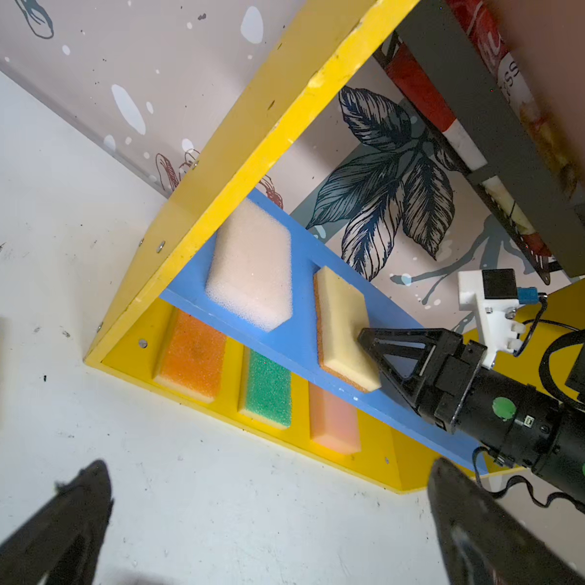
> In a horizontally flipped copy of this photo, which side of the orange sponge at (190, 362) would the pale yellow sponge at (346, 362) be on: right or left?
Left.
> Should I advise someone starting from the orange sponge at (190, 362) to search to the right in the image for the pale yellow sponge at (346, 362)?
Yes.
